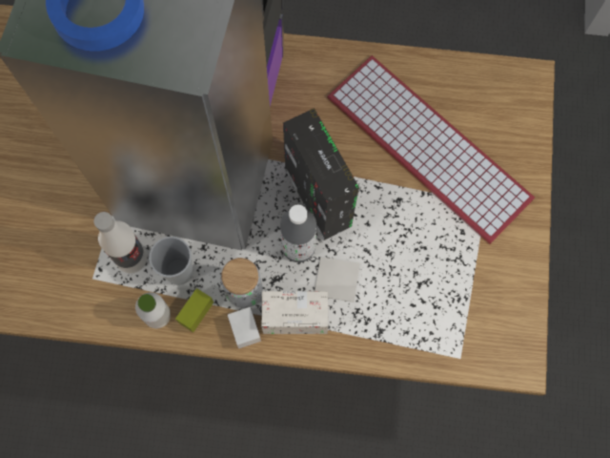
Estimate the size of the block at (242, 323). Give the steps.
Real span ~ 6.2 cm
Edges: (239, 311), (249, 344)
Span in the image = sqrt((249 - 239)**2 + (344 - 311)**2) = 34 px
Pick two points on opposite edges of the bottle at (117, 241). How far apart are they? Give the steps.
Real span ~ 5.8 cm
Edges: (105, 252), (132, 230)
Span in the image = sqrt((132 - 105)**2 + (252 - 230)**2) = 35 px
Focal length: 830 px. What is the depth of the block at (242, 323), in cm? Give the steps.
Distance from the camera = focal length * real span / span in the image = 830 * 6.2 / 34 = 151.4 cm
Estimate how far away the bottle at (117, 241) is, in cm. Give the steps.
Distance from the camera = focal length * real span / span in the image = 830 * 5.8 / 35 = 137.5 cm
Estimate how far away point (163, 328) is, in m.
1.52
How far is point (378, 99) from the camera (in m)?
1.65
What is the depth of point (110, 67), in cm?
95.7
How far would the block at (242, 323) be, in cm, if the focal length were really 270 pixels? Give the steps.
Distance from the camera = focal length * real span / span in the image = 270 * 6.2 / 34 = 49.2 cm
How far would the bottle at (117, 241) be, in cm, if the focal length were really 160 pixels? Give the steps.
Distance from the camera = focal length * real span / span in the image = 160 * 5.8 / 35 = 26.5 cm
